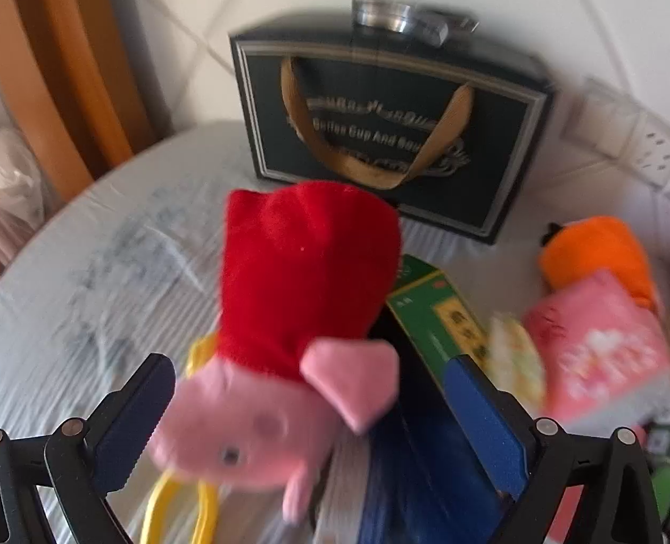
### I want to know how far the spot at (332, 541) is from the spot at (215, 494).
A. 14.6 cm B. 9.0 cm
B

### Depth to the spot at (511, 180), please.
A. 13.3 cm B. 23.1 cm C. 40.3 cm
B

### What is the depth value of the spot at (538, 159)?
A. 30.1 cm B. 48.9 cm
A

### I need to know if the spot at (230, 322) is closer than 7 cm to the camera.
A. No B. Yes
A

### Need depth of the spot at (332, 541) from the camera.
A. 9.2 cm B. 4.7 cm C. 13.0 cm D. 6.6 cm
C

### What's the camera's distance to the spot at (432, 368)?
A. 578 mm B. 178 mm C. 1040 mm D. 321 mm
B

